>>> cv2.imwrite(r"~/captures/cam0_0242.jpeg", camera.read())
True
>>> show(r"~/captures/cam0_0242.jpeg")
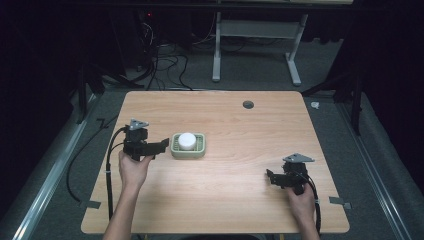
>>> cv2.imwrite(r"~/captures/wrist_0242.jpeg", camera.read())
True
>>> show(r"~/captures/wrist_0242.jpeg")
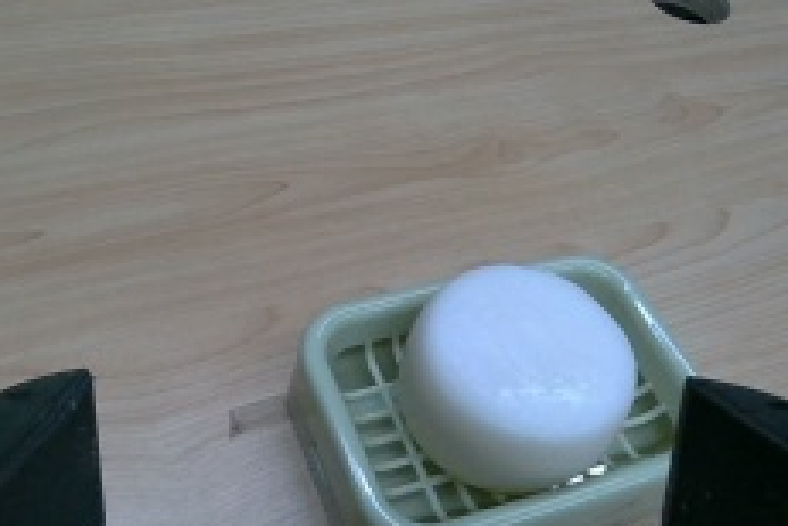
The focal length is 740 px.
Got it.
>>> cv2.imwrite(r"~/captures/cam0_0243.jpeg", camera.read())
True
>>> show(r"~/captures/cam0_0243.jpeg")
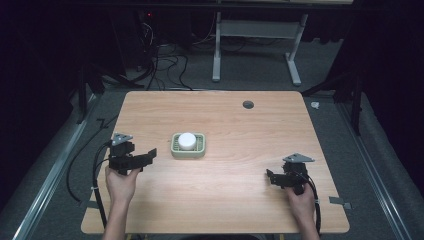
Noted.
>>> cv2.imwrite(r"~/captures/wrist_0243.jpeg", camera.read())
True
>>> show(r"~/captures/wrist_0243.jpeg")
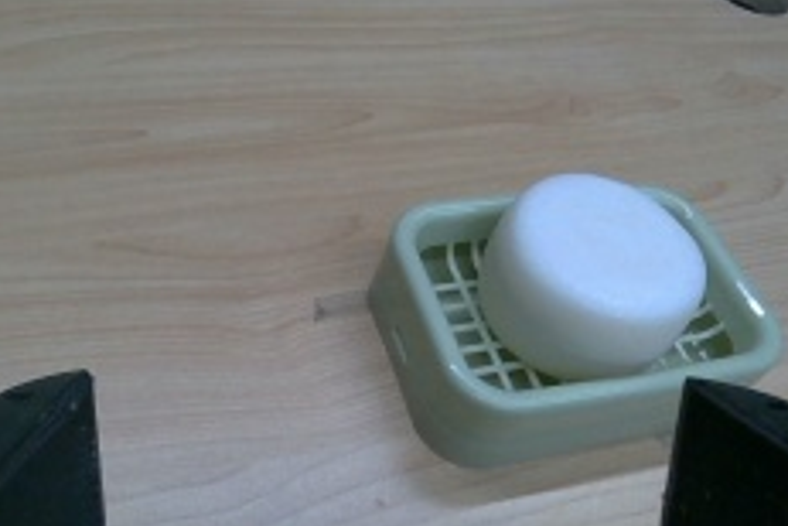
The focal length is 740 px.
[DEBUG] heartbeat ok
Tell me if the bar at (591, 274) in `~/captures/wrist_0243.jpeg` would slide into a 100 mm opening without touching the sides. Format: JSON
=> {"result": true}
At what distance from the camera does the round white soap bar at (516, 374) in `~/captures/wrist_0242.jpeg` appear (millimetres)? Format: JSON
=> {"result_mm": 202}
